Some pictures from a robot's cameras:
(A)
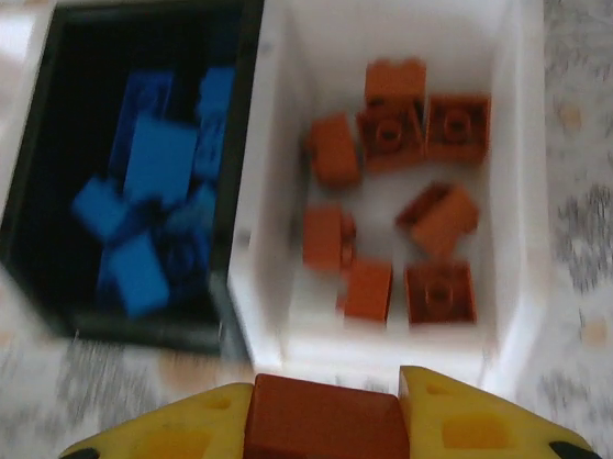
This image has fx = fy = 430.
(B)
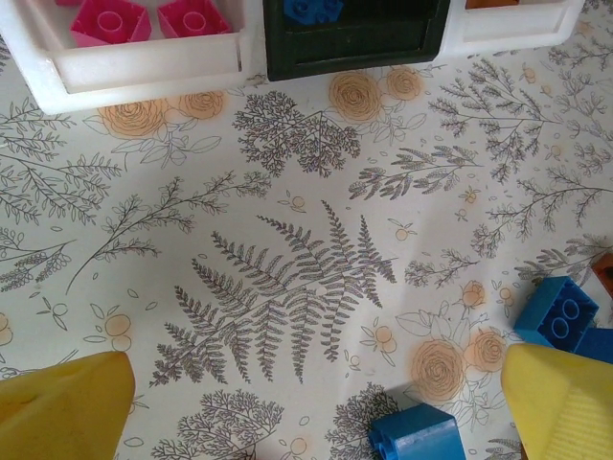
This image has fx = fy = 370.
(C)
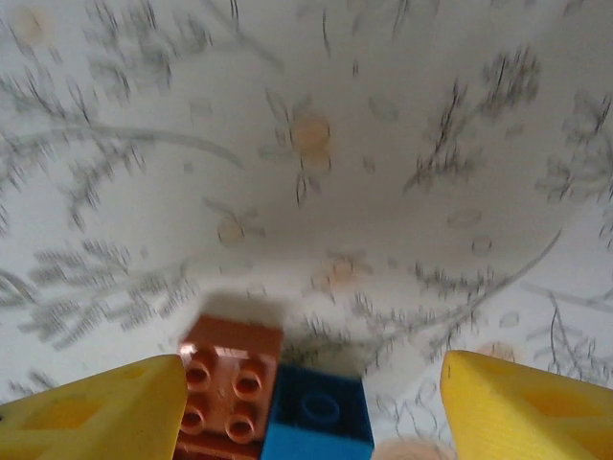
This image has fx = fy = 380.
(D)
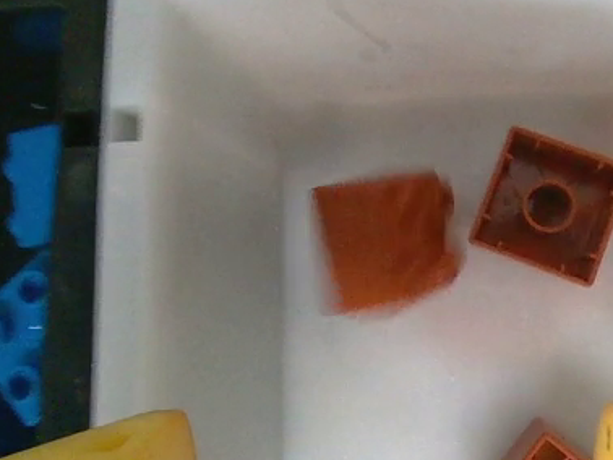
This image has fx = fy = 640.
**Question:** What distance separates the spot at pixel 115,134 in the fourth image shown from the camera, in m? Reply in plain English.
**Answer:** I'd estimate 0.122 metres.

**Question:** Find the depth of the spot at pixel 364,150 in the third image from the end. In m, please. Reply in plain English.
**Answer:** The camera is 0.259 metres from the spot at pixel 364,150 in the third image from the end.

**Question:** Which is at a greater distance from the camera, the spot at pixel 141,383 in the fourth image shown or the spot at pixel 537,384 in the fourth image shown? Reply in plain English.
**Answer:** The more distant is the spot at pixel 537,384 in the fourth image shown.

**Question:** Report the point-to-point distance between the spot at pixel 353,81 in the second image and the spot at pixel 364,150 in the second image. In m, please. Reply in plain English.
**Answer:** About 0.054 metres, straight-line.

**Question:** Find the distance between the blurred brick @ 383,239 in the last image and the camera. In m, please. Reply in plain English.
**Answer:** It's roughly 0.151 metres from the lens.

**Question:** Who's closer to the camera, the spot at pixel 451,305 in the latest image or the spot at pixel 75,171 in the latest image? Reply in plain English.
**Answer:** The spot at pixel 75,171 in the latest image is the nearer one.

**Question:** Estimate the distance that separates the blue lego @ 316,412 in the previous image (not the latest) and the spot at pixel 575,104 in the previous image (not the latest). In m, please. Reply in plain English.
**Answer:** Close to 0.127 metres.

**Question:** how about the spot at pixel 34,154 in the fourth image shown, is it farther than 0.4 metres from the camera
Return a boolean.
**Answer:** false

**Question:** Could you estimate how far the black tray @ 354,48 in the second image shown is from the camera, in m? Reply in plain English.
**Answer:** It's roughly 0.230 metres from the lens.

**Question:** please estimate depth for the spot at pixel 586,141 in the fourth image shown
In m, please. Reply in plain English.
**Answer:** About 0.165 metres from the camera.

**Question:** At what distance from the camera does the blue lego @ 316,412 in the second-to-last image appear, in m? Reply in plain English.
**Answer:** Somewhere near 0.119 metres.

